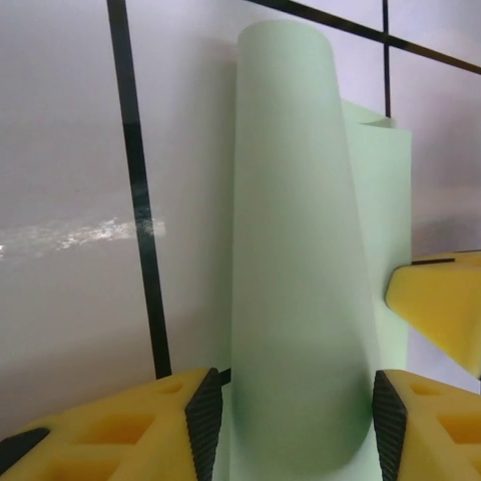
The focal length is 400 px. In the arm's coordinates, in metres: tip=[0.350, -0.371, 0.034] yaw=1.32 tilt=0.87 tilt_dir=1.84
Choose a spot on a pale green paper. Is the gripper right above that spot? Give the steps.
Pale green paper: at (310, 273)
Where the gripper would land: (297, 387)
Gap right in the picture ≈ -0.001 m
Gap up in the picture ≈ 0.028 m
Picture right, in the arm's axes = (cos(yaw), sin(yaw)) = (cos(1.32), sin(1.32)) = (0.248, 0.969)
Picture up, in the arm's axes = (-sin(yaw), cos(yaw)) = (-0.969, 0.248)
Move = gap right × picture right + gap up × picture up = -0.001 × (0.248, 0.969) + 0.028 × (-0.969, 0.248) = (-0.027, 0.006) m
Target = tip + move = (0.350, -0.371) + (-0.027, 0.006) = (0.323, -0.365) m
Distance to move = √((-0.027)² + 0.006²) = 0.028 m
Lined up (within 0.02 m)? 0.028 ≥ 0.02, so no
